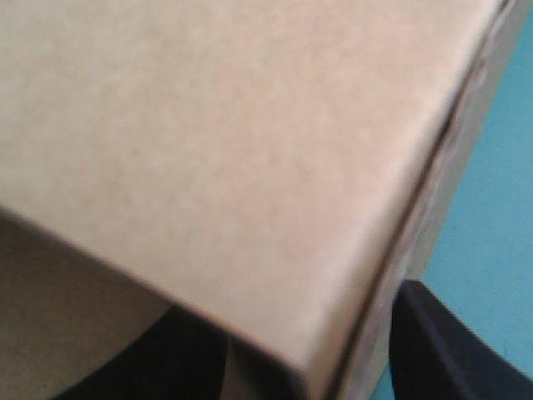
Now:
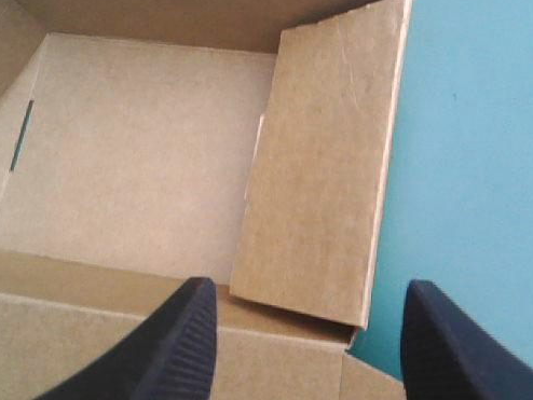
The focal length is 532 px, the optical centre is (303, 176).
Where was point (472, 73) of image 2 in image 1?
out of view
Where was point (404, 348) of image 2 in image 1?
on the gripper
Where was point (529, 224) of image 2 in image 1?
out of view
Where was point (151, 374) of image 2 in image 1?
on the gripper
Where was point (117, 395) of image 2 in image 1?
on the gripper
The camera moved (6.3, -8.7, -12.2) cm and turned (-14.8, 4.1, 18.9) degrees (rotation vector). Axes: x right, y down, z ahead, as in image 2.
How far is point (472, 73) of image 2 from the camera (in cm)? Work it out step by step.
Match in image 1: out of view, so can't triangulate
Estimated depth: about 38.2 cm
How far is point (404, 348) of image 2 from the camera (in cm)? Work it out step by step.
Match in image 1: it moves with the camera, so can't triangulate
Estimated depth: about 11.8 cm
